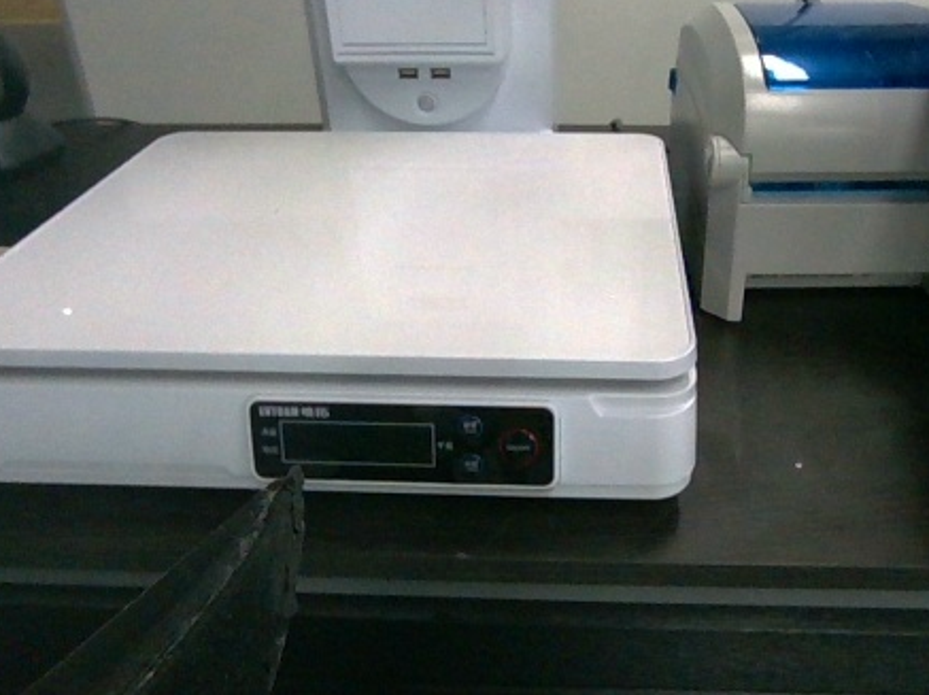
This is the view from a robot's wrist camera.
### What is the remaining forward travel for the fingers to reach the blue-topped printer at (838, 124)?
396 mm.

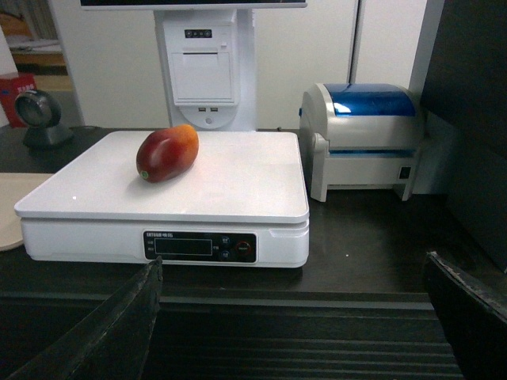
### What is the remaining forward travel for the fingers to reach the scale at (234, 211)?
231 mm.

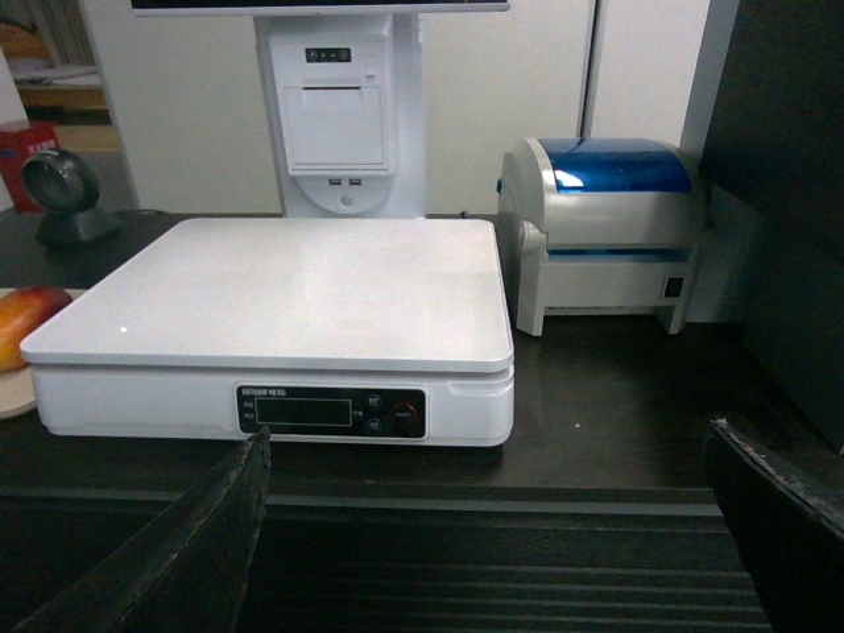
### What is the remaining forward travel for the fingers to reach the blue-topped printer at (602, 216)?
396 mm.

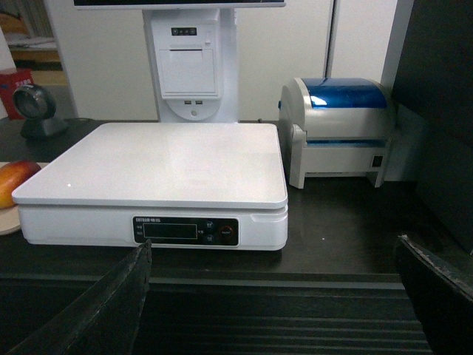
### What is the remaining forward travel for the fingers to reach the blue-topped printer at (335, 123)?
396 mm.

